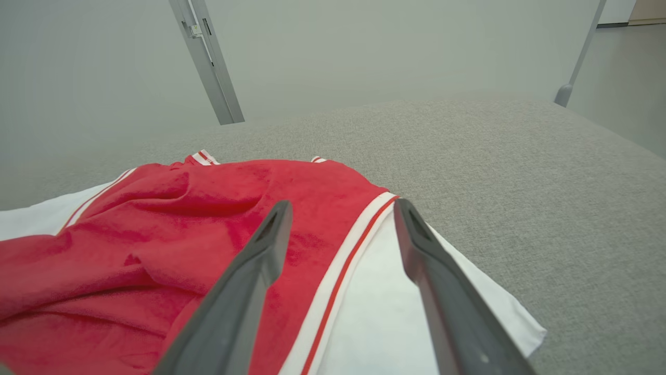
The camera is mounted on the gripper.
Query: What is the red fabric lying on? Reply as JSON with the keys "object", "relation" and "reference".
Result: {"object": "red fabric", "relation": "on", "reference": "grey speckled surface"}
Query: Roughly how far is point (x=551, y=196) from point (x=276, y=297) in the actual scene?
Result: 23.8cm
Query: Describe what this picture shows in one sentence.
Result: Two dark gripper fingers reach toward a crumpled red and white piece of fabric with striped trim, lying on a grey speckled surface.
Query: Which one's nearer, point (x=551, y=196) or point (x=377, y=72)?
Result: point (x=551, y=196)
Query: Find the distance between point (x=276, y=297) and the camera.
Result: 16.3cm
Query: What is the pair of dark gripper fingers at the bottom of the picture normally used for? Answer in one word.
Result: Grasping
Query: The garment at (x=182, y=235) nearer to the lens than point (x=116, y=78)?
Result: yes
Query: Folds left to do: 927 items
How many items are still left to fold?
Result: 927 items
